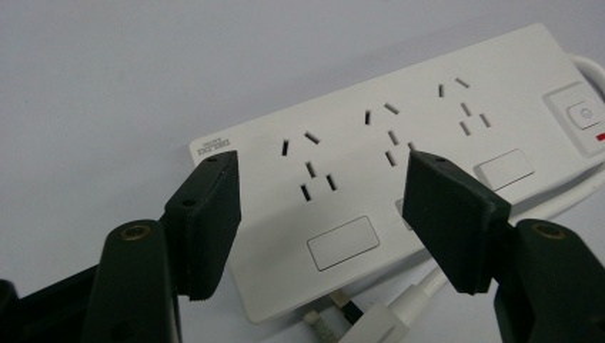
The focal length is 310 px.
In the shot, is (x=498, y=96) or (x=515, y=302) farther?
(x=498, y=96)

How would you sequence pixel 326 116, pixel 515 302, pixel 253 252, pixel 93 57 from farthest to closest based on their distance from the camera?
pixel 93 57 > pixel 326 116 > pixel 253 252 > pixel 515 302

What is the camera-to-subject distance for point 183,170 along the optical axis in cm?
16.4

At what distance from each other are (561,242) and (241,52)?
178 millimetres

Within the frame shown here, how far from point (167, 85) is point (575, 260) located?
0.190 meters

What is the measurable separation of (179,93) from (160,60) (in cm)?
2.6

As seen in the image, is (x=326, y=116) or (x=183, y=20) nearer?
(x=326, y=116)

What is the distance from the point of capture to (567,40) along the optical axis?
0.670 ft

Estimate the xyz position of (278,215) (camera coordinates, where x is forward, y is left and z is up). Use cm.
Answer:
(13.6, 1.0, -1.9)

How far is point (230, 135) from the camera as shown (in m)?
0.146

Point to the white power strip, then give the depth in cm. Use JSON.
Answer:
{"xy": [400, 143], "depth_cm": 15.0}

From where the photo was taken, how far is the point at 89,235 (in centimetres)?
15.1

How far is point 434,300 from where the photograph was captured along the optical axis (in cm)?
15.3

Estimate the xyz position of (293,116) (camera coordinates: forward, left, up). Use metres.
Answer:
(0.151, 0.005, 0.027)

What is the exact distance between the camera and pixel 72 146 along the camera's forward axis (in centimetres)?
16.4

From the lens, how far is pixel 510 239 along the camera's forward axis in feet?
0.235

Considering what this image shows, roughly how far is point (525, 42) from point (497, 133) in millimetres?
64

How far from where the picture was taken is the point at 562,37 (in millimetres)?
205
